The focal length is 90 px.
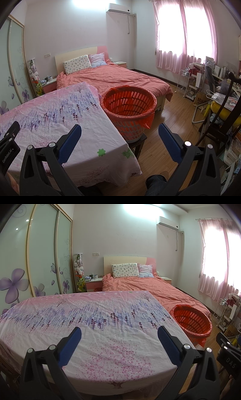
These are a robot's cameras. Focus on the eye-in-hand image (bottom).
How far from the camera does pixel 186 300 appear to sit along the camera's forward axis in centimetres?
109.8

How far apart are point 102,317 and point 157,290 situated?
52.87 inches

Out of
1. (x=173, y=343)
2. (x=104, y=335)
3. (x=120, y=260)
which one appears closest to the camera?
(x=173, y=343)

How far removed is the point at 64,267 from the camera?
1.68m

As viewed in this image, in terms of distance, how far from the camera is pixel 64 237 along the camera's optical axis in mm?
1391

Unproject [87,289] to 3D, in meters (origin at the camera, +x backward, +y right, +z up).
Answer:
(-2.136, -0.804, 0.321)

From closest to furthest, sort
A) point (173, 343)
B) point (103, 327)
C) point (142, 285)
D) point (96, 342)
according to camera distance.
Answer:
point (173, 343), point (96, 342), point (103, 327), point (142, 285)

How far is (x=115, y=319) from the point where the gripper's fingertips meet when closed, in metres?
0.25

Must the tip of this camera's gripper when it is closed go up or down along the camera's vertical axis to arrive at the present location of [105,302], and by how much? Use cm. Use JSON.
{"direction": "up", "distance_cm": 3.4}

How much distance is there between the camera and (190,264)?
211.4 cm

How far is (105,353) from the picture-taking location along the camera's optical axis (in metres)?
0.23

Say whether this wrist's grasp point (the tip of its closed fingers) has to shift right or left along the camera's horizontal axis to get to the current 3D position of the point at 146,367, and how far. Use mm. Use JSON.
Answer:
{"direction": "right", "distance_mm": 68}

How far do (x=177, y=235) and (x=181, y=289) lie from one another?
6.460ft

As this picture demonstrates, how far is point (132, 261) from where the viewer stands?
2269mm

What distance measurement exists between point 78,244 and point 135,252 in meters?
1.54

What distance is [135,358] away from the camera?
22.0cm

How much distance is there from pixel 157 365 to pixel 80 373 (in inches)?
7.90

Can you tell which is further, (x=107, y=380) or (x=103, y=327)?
(x=103, y=327)

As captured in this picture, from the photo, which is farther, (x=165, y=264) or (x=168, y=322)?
(x=165, y=264)

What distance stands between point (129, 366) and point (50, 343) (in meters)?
0.28

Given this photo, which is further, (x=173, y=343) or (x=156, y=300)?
(x=156, y=300)

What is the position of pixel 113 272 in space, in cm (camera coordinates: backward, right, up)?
(-215.0, -17.5, 72.8)

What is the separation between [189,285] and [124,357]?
10.363 ft

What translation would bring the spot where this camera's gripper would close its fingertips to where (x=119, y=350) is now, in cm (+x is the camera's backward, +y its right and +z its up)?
(-11.3, -0.1, -10.5)

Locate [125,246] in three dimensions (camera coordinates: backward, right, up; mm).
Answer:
(-2148, 140, 1502)

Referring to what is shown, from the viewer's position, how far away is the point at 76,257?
76.31 inches

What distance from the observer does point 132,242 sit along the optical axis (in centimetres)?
213.0
